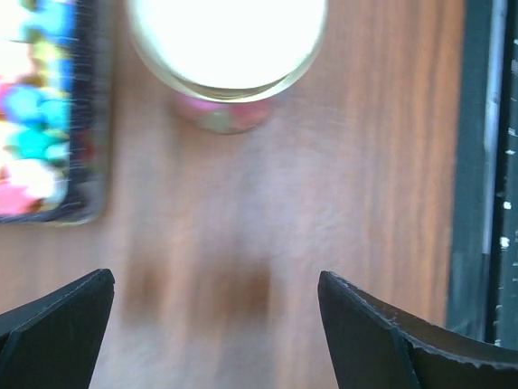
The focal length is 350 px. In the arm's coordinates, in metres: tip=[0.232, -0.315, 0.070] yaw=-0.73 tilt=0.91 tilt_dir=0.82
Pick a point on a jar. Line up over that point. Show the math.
Jar: at (227, 54)
Where the gripper would land: (216, 267)
Error right in the picture ≈ 0.005 m
Error up in the picture ≈ 0.094 m
Picture right, in the arm's axes = (cos(yaw), sin(yaw)) = (cos(-0.73), sin(-0.73)) = (0.745, -0.667)
Picture up, in the arm's axes = (-sin(yaw), cos(yaw)) = (0.667, 0.745)
Move = error right · picture right + error up · picture up = 0.005 · (0.745, -0.667) + 0.094 · (0.667, 0.745) = (0.066, 0.067) m
New position = tip + move = (0.232, -0.315) + (0.066, 0.067) = (0.298, -0.248) m
Distance to move = √(0.066² + 0.067²) = 0.094 m
Lined up before moving (within 0.02 m)? 0.094 ≥ 0.02, so no
